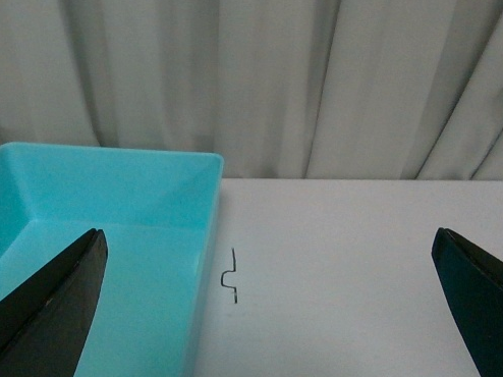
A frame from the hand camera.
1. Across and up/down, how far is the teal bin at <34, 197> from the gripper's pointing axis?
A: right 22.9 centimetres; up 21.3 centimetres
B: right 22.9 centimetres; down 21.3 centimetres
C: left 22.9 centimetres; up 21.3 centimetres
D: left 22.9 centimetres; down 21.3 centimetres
D
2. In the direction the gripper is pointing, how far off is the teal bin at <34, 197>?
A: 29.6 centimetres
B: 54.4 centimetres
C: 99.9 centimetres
A
